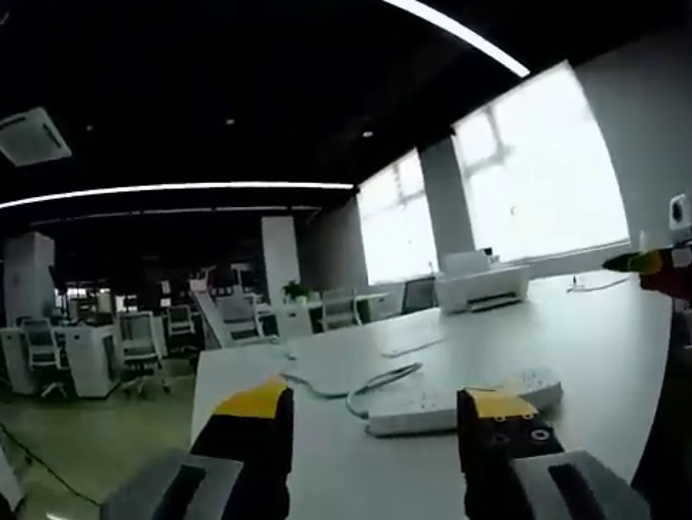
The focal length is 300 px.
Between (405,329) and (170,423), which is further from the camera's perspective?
(170,423)

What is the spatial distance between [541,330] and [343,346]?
0.582 meters

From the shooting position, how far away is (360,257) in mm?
5421

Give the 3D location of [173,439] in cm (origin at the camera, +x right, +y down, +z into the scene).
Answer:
(-123.5, 125.4, 156.5)

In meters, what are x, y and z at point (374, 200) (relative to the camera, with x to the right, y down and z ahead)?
(0.476, -0.994, 4.945)

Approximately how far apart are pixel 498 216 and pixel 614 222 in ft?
4.293

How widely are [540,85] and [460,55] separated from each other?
2.936ft

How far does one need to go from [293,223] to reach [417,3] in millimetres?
5215

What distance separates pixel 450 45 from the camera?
2049 mm

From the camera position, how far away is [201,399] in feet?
1.568

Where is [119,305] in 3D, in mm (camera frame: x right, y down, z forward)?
(-3298, 666, 3379)

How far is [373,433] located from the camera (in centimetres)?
31.3

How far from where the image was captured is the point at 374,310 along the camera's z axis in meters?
3.782

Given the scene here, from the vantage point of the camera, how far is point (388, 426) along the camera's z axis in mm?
308

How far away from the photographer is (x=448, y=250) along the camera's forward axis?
3560 millimetres

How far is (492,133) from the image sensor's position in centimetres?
279.4

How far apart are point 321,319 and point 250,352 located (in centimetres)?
256.8

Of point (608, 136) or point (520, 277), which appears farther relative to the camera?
point (608, 136)

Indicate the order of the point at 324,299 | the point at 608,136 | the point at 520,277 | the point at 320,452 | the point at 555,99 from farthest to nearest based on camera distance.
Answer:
the point at 324,299 → the point at 555,99 → the point at 608,136 → the point at 520,277 → the point at 320,452

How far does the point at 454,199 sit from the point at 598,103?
6.788 feet

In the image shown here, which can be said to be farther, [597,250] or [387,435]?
[597,250]

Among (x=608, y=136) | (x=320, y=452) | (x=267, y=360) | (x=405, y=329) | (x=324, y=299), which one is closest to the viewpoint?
(x=320, y=452)

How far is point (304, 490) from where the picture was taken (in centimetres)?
21.1
